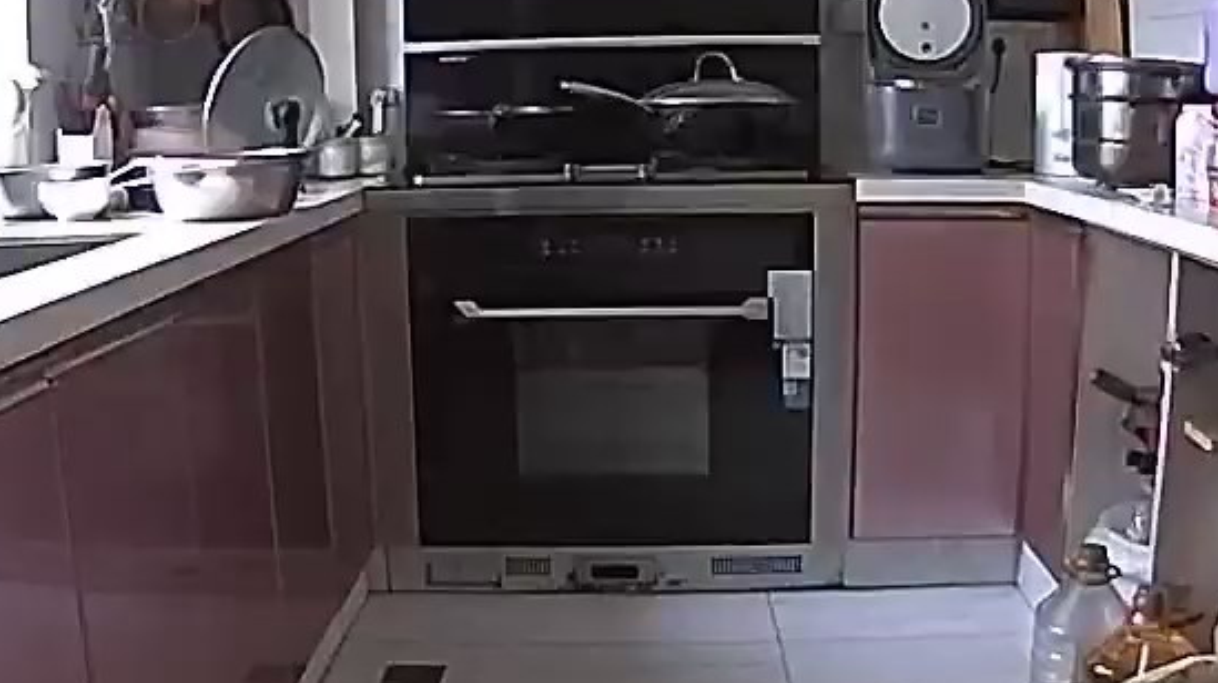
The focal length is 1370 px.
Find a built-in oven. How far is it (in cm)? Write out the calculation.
Position in the image: (622, 358)
Edge pixels: (412, 388), (843, 385)
Apparent size = √((843 − 412)² + (388 − 385)²) = 431 px
Actual size ≈ 81.6 cm
Distance = focal length × actual size ÷ apparent size = 1370 × 81.6 ÷ 431 = 259.4 cm
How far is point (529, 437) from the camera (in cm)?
262.1
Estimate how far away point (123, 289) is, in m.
1.36
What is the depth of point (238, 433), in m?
1.81
